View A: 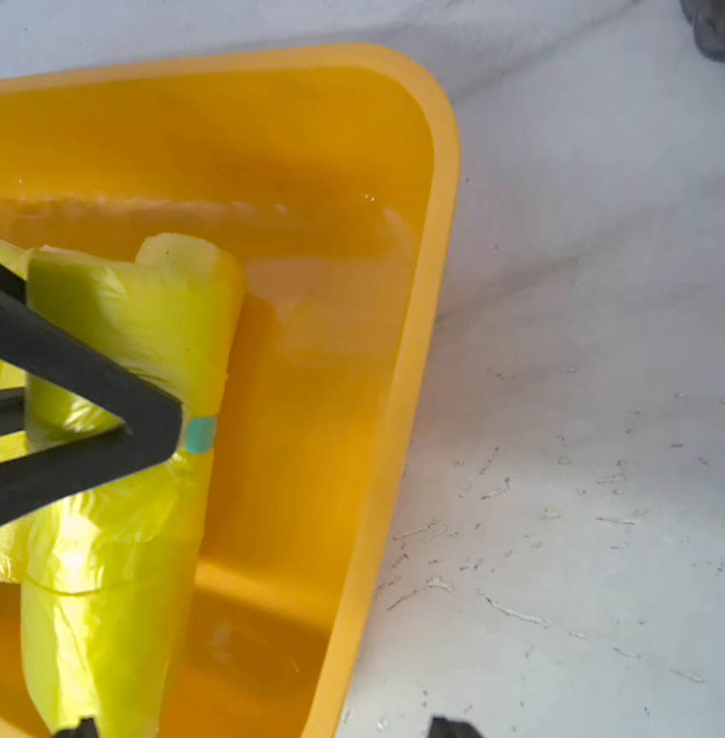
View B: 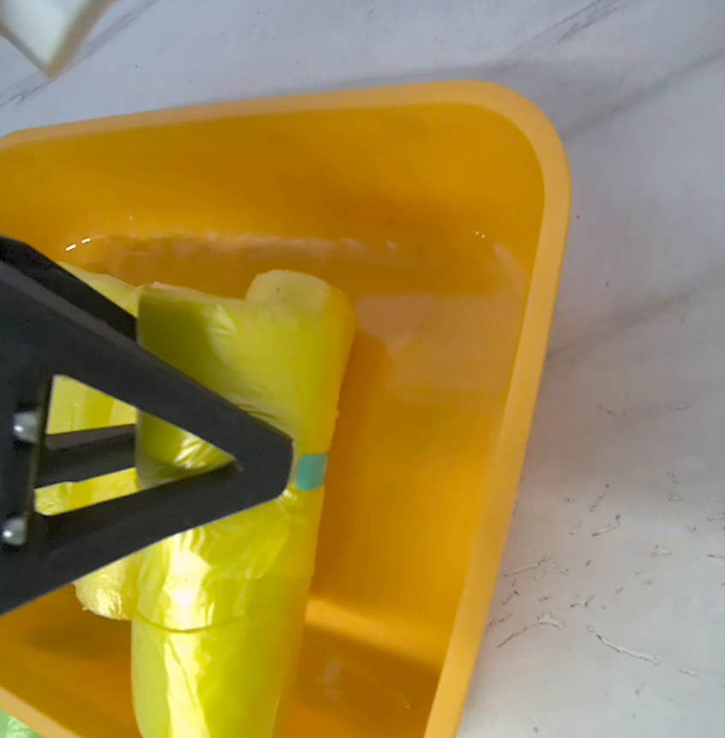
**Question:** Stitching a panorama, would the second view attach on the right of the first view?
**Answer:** No

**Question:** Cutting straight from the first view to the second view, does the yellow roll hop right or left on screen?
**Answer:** Right

